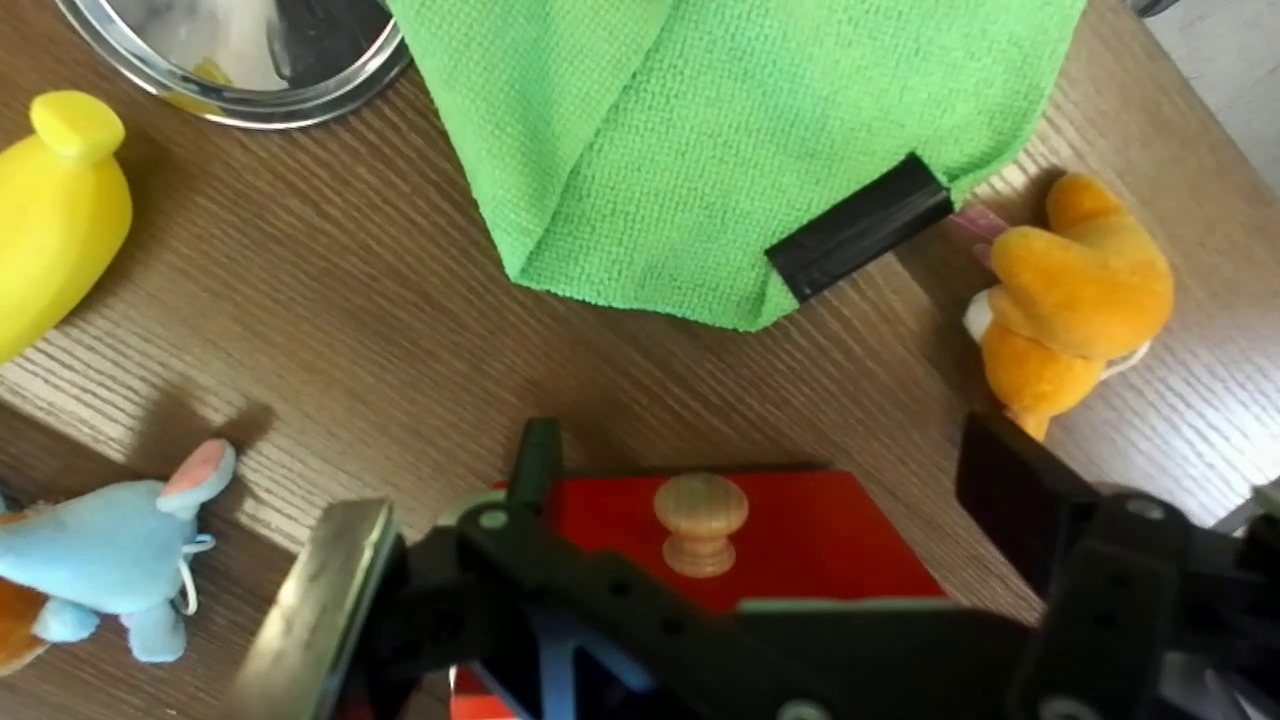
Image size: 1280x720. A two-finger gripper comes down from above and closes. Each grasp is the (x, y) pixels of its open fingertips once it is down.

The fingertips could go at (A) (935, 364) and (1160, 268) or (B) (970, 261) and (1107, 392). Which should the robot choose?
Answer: A

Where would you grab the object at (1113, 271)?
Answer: [[912, 345], [1176, 281]]

